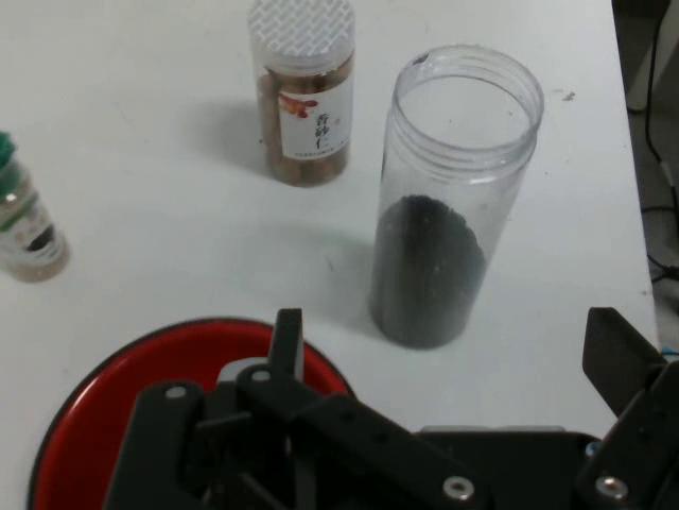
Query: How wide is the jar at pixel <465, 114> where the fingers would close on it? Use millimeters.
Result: Looks like 60 millimeters.
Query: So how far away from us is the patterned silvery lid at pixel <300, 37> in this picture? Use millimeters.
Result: Estimated at 370 millimeters.
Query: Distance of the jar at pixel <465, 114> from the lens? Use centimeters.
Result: Estimated at 27.1 centimeters.
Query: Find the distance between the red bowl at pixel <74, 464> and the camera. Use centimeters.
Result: The red bowl at pixel <74, 464> sits about 30.4 centimeters away.
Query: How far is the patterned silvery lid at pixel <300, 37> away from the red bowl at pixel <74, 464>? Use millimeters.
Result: Approximately 254 millimeters.
